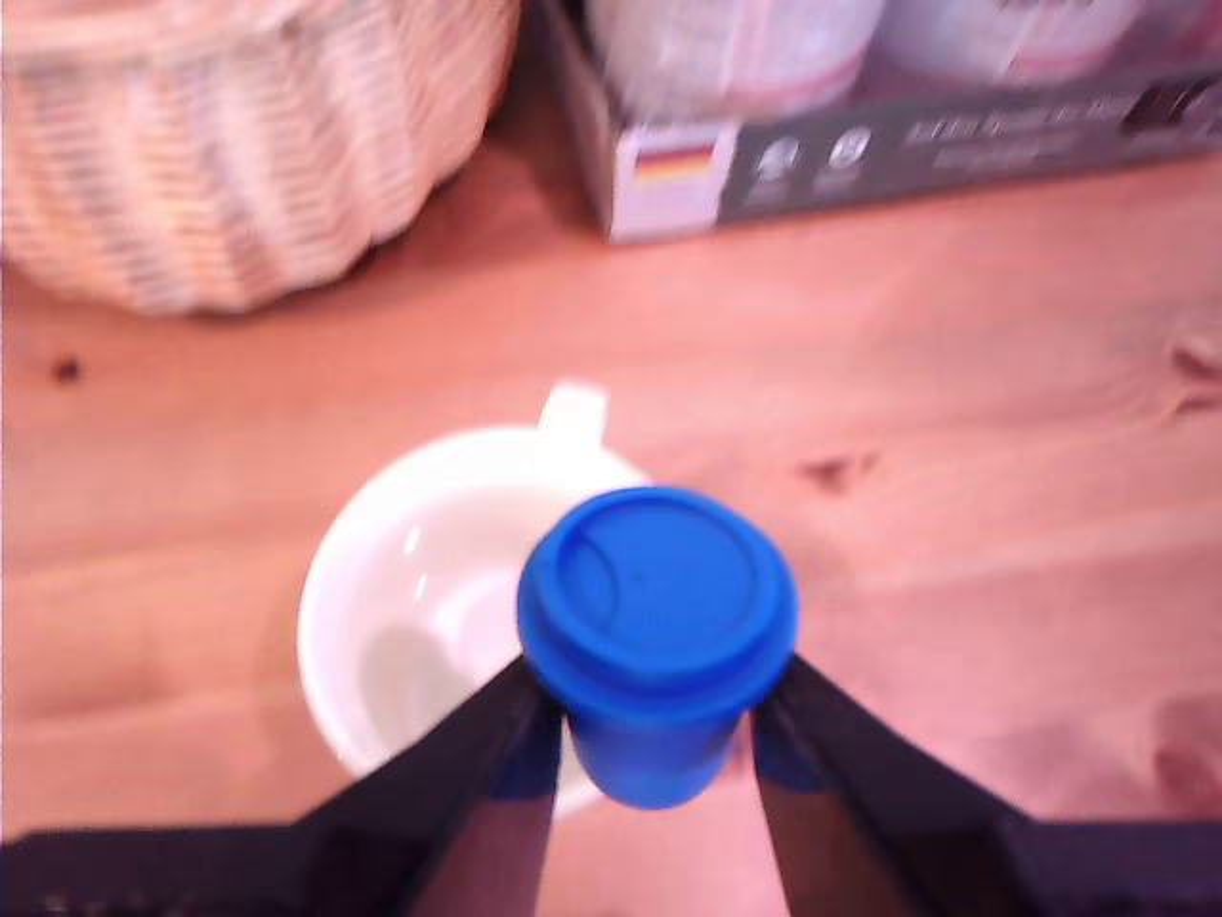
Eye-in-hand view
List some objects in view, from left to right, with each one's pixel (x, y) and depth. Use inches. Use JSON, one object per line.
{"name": "wicker basket", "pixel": [161, 155], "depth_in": 8.6}
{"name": "white mug", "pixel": [407, 604], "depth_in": 8.6}
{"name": "gray cardboard box", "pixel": [642, 180], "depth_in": 11.5}
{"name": "white plastic bottle", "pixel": [665, 60], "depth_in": 10.4}

